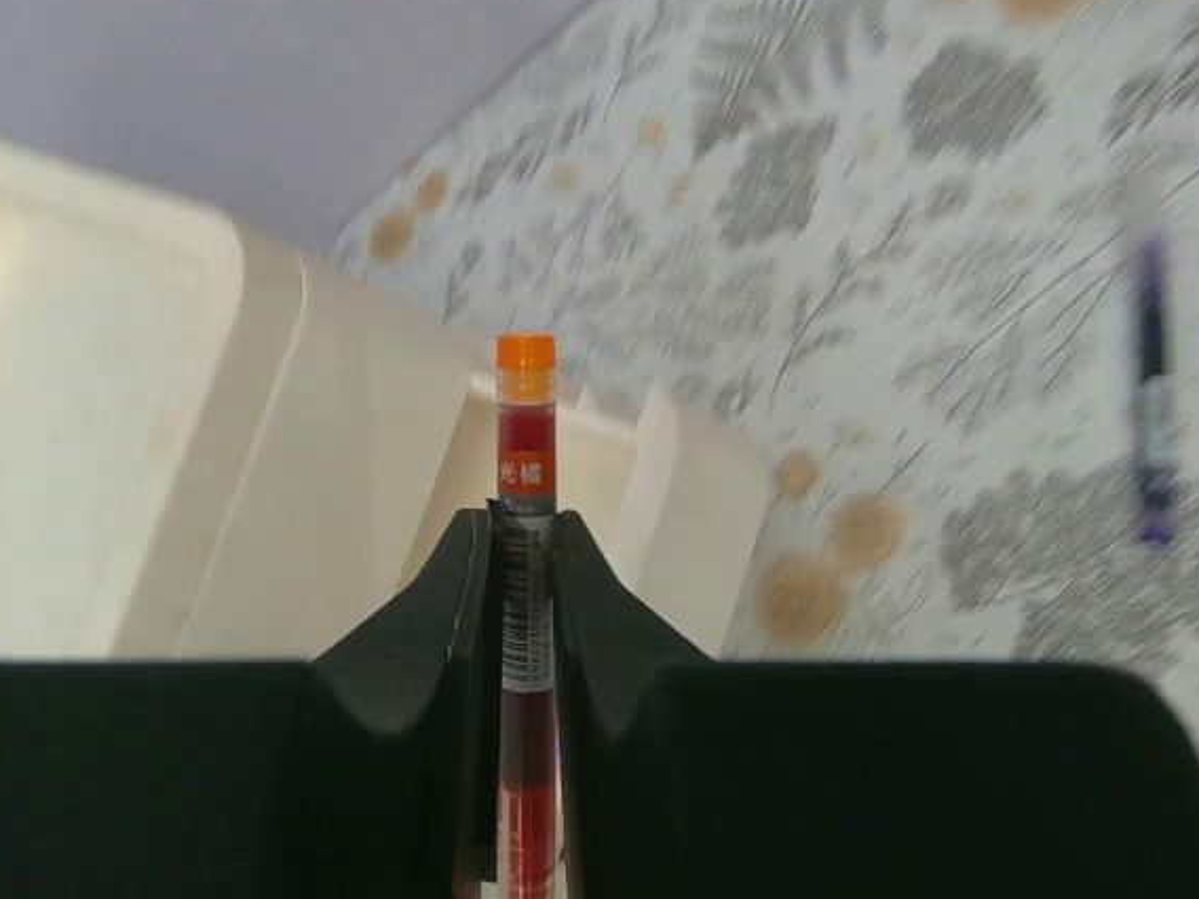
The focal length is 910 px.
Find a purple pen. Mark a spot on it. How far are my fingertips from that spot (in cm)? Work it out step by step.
Where the fingertips would meet: pixel (527, 517), depth ≈ 14.9 cm
Purple pen: pixel (1153, 423), depth ≈ 32.4 cm
Ahead = object depth - fingertip depth = 32.4 - 14.9 = 17.5 cm
Right of the fingertips ≈ 22.3 cm
Down from the fingertips ≈ -1.1 cm
Straight-line distance = sqrt(ahead^2 + right^2 + down^2) = sqrt(17.5^2 + 22.3^2 + (-1.1)^2) = 28.4 cm
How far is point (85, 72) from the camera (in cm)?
47.5
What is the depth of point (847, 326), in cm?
40.4
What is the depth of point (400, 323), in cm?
29.0
